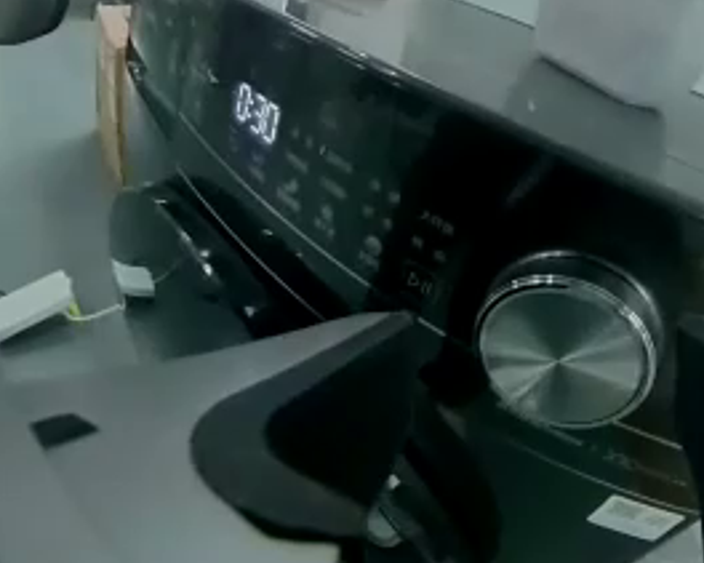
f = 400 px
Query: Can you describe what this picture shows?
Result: A gripper is in front of the dark control panel of an appliance that looks like a washer or dryer, with a lit display and a round metallic knob.
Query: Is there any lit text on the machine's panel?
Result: Yes, part of the panel is lit up with white digits.
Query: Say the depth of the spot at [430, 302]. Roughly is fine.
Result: 0.17 m
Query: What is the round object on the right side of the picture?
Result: It is a silver control knob on the appliance's front panel.
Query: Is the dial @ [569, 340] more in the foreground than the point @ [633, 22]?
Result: yes
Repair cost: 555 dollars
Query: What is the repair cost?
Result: 555 dollars
